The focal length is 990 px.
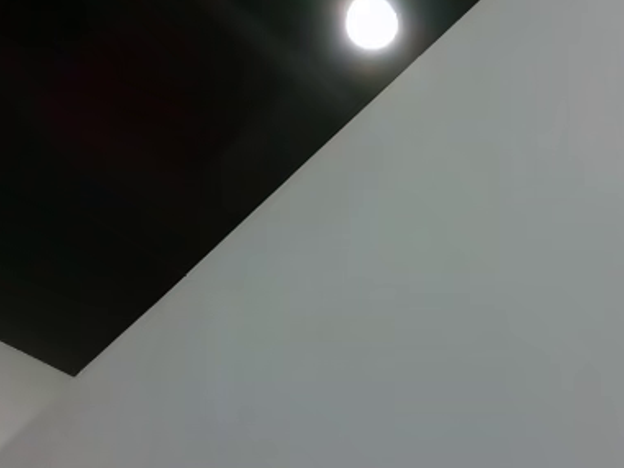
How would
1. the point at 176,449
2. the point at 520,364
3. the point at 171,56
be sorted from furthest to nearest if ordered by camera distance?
the point at 171,56 → the point at 176,449 → the point at 520,364

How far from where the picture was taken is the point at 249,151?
498.8cm

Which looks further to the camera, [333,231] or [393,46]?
[393,46]

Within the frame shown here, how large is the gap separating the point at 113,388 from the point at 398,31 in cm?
372.7

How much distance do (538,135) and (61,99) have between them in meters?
4.079

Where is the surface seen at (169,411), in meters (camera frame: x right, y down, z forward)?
(-0.164, 0.207, 1.172)

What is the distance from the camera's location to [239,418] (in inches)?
41.20

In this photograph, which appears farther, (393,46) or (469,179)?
(393,46)

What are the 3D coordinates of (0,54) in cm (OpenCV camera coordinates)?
(-138.3, -80.2, 465.3)

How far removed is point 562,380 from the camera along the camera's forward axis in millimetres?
749

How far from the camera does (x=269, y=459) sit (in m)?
0.964

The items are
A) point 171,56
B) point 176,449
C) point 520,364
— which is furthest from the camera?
point 171,56

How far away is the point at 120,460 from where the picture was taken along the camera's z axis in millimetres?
1188

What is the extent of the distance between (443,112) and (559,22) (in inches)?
6.38

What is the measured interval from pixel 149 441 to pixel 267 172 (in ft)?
12.896

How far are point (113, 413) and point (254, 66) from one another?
12.007 feet

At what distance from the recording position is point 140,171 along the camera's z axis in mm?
4941

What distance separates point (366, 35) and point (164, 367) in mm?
3721

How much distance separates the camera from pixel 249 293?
1201 millimetres

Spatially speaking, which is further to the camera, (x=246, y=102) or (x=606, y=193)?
(x=246, y=102)

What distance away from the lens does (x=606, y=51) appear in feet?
3.118

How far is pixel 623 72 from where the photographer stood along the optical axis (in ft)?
2.999

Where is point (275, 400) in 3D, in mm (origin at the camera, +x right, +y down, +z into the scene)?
(-36, 170, 1015)
